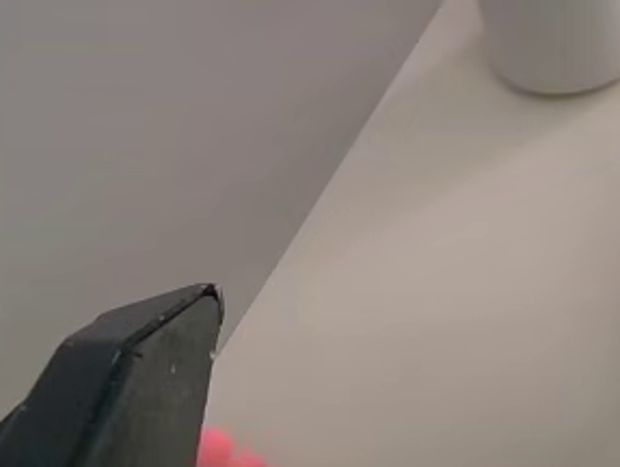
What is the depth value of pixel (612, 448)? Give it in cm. 25.5 cm.
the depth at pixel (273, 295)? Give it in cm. 37.1 cm.
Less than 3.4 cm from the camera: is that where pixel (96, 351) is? Nope.
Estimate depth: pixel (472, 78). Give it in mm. 398 mm.
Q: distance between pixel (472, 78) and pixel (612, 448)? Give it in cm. 20.1 cm.
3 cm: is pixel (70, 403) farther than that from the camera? Yep.
